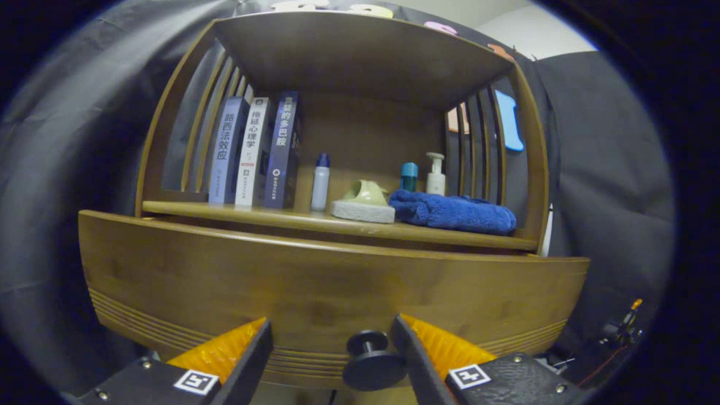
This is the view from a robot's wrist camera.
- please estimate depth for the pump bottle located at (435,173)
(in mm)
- 542 millimeters
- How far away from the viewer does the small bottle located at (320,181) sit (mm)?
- 482 millimeters
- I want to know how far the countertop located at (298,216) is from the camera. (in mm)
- 235 millimeters
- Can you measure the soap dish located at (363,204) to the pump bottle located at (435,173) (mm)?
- 328 millimeters
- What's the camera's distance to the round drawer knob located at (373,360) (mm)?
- 101 millimeters
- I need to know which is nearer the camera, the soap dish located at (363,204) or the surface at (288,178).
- the soap dish located at (363,204)
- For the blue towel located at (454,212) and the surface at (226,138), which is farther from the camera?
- the surface at (226,138)
